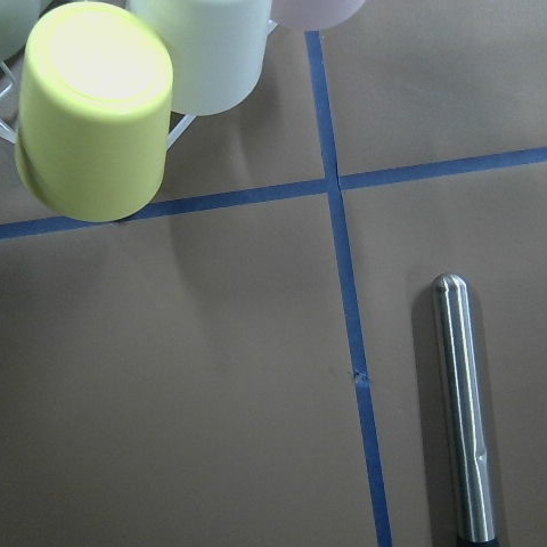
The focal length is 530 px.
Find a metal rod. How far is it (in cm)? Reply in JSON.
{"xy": [472, 478], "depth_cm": 34.3}
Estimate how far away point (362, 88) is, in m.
0.36
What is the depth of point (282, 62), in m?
0.36
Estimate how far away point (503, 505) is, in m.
0.36
